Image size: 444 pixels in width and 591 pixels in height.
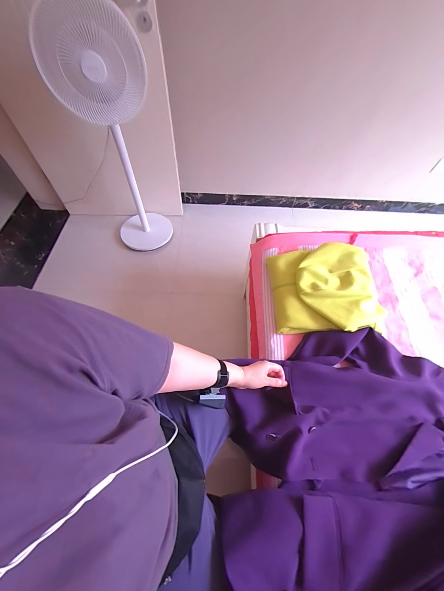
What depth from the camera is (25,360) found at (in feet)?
0.592

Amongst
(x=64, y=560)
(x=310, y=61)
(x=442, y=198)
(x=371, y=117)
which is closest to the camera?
(x=64, y=560)

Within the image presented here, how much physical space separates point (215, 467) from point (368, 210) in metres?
2.016

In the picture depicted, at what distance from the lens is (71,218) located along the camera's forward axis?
1.634 m

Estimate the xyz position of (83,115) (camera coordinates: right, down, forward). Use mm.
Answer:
(-594, -768, 1047)

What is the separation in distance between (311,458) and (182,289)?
1.038 meters

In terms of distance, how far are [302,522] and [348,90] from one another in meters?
1.541

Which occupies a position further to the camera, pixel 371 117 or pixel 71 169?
pixel 71 169

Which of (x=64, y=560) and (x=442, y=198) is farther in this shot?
(x=442, y=198)

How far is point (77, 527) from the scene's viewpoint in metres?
0.209

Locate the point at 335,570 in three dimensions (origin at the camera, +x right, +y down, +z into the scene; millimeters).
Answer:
(224, 544, 451)

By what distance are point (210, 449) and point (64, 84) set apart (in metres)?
1.409

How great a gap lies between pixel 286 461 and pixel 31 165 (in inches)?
76.79

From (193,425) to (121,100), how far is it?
123.4cm

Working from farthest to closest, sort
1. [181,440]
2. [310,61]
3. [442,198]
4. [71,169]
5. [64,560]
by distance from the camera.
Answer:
[442,198], [71,169], [310,61], [181,440], [64,560]

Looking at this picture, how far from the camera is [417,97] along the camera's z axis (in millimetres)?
1124

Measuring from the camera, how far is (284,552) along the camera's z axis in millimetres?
446

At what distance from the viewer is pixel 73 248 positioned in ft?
5.057

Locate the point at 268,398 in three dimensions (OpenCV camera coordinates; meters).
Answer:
(0.117, 0.264, 0.592)

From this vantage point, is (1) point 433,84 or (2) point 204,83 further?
(1) point 433,84

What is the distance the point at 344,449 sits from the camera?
561 millimetres

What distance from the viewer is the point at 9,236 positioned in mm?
1574

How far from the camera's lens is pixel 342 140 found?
4.383 ft
